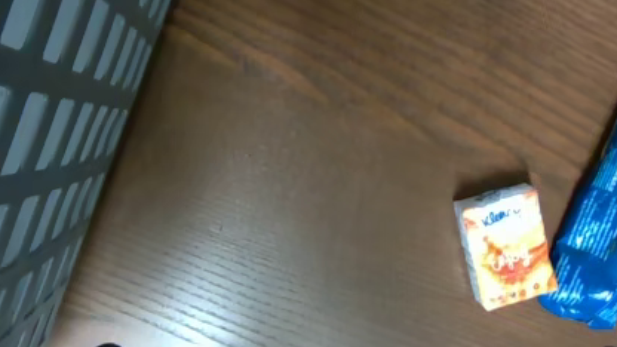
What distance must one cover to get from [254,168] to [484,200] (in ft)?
0.499

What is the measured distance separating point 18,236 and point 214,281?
14.3cm

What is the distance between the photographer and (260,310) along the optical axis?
327 mm

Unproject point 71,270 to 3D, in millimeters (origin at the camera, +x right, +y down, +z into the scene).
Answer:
(-150, 63, 319)

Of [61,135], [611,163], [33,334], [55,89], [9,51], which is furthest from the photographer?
[611,163]

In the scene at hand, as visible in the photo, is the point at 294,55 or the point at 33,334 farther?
the point at 294,55

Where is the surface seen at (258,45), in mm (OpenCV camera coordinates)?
(-31, -82, 319)

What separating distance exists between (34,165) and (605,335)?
0.380 metres

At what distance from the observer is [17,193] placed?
0.183 metres

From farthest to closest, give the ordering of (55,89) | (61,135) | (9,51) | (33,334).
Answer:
(33,334)
(61,135)
(55,89)
(9,51)

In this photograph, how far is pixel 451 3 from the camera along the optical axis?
322 mm

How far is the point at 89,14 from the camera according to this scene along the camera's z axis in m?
0.190

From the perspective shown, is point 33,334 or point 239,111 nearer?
point 33,334

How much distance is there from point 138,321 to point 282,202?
123mm

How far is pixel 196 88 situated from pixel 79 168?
0.311ft

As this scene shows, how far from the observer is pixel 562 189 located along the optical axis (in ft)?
1.084

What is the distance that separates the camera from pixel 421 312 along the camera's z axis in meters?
0.331

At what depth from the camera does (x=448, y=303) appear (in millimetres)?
331

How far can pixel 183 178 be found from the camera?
0.321m

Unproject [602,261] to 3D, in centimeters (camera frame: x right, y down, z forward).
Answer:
(20.1, 6.0, 30.7)

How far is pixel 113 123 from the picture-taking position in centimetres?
28.4

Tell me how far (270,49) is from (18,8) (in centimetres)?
19.1

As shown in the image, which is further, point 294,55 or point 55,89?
point 294,55
